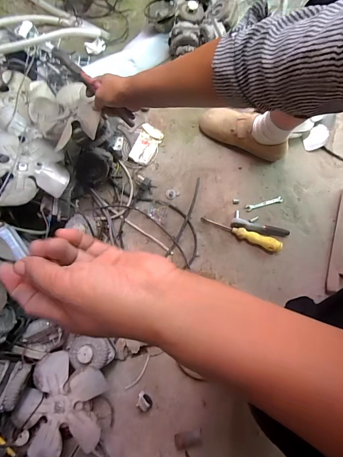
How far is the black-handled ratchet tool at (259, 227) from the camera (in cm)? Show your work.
Edge pixels: (234, 215), (288, 235)
Real size across the view ≈ 14.7 cm
Apparent size = √((288 − 234)² + (235 − 215)²) = 58 px
Focal length ≈ 290 px
Distance from the camera = focal length × real size ÷ apparent size = 290 × 14.7 ÷ 58 = 73.5 cm
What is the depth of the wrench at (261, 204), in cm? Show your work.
Edge pixels: (245, 209), (283, 199)
Real size across the view ≈ 10.3 cm
Apparent size = √((283 − 245)² + (209 − 199)²) = 39 px
Distance from the camera = focal length × real size ÷ apparent size = 290 × 10.3 ÷ 39 = 76.6 cm
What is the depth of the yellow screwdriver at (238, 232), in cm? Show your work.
Edge pixels: (202, 217), (280, 250)
Real size across the view ≈ 21.0 cm
Apparent size = √((280 − 202)² + (250 − 217)²) = 85 px
Distance from the camera = focal length × real size ÷ apparent size = 290 × 21.0 ÷ 85 = 71.6 cm
